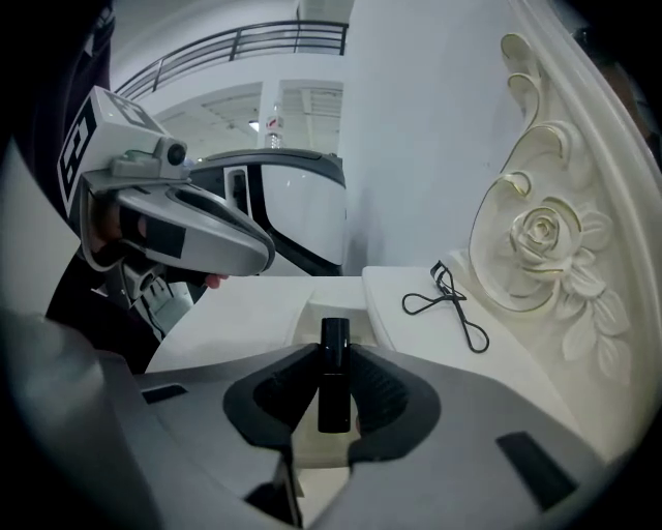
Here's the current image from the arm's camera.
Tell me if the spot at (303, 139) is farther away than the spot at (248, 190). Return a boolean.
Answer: True
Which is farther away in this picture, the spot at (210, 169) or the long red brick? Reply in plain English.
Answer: I can't spot any long red brick.
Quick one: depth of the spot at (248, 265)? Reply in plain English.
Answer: The spot at (248, 265) appears at a camera distance of 89 millimeters.
